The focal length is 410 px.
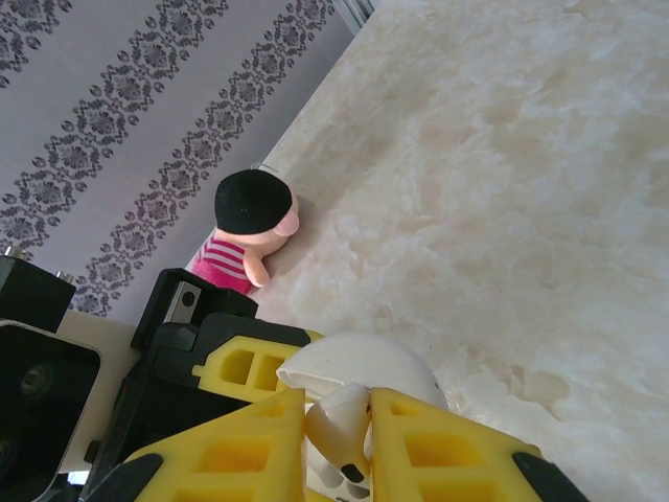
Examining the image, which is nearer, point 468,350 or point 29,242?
point 468,350

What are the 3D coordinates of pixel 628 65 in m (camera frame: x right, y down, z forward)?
(0.262, -0.169, 0.362)

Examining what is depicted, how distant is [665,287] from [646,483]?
12.2cm

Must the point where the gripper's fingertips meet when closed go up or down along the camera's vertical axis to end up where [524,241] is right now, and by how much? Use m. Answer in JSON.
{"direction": "up", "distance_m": 0.047}

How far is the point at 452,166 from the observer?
0.43 metres

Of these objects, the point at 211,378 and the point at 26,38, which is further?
the point at 26,38

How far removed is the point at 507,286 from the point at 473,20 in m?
0.38

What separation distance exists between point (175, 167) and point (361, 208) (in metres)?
0.33

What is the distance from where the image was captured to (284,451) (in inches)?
2.57

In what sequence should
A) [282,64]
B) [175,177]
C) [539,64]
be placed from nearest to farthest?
[539,64]
[175,177]
[282,64]

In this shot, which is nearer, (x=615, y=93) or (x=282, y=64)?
(x=615, y=93)

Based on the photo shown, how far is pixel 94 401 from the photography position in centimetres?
14.5

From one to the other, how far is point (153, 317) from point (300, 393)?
0.09 metres

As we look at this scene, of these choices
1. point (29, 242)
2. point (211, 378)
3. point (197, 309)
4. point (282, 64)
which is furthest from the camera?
point (282, 64)

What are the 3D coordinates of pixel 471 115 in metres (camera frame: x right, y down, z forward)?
(0.149, -0.152, 0.444)

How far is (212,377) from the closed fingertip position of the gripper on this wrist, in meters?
0.05

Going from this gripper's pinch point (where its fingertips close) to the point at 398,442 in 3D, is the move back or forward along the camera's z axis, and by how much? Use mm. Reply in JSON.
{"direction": "back", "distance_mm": 26}

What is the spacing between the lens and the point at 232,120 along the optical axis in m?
0.67

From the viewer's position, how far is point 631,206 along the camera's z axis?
30.4 centimetres

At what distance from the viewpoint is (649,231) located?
0.949ft

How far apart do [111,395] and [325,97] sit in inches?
23.08

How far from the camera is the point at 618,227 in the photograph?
303 millimetres

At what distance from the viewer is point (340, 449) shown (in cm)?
8.8

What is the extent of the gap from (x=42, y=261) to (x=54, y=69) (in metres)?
0.26

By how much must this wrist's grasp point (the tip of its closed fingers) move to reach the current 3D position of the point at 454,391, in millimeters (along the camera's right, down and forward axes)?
(91, 69, 222)

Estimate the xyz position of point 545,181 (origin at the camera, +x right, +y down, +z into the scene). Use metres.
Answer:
(0.183, -0.064, 0.356)

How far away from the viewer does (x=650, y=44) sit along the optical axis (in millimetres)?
359
